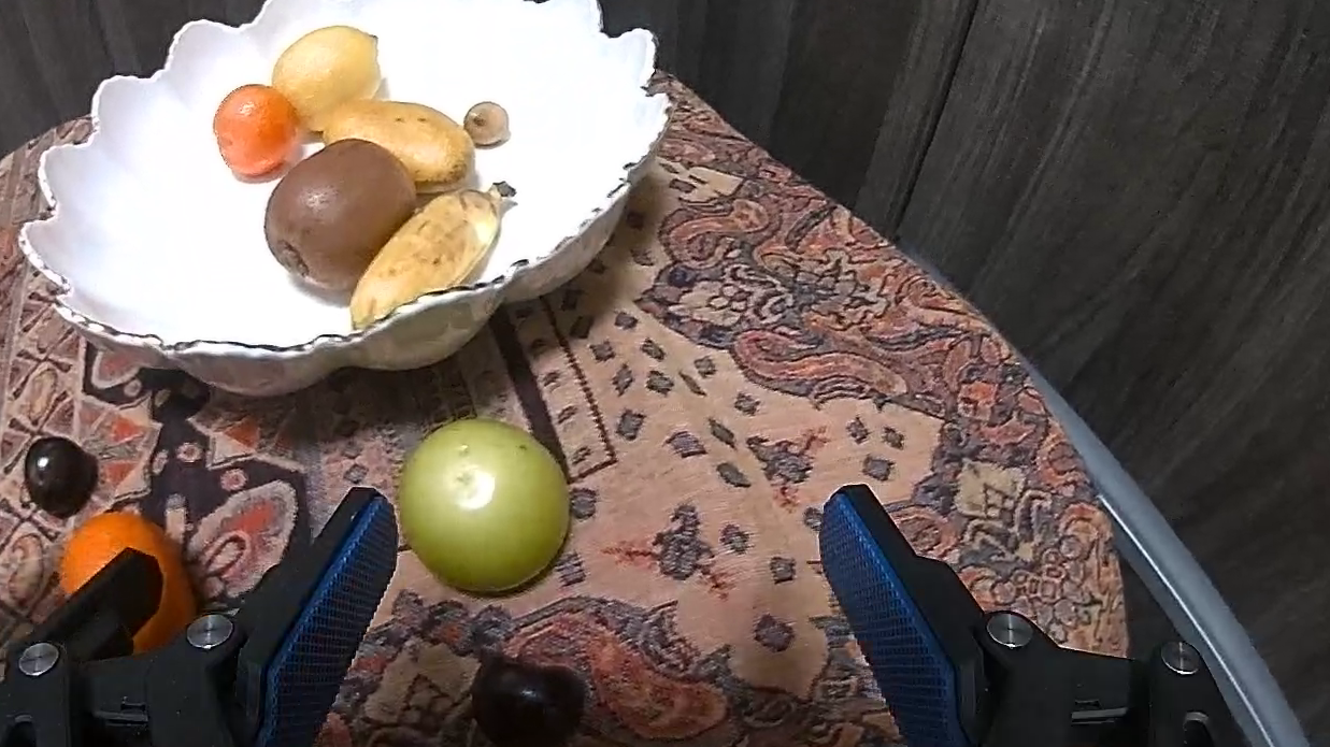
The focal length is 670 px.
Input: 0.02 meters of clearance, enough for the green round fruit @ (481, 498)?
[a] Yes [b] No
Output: [b]
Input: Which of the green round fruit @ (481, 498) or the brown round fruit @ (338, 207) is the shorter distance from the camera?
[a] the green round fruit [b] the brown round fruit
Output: [a]
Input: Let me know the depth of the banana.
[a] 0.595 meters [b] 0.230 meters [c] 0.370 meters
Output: [b]
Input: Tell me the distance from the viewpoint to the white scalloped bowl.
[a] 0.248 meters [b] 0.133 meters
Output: [a]
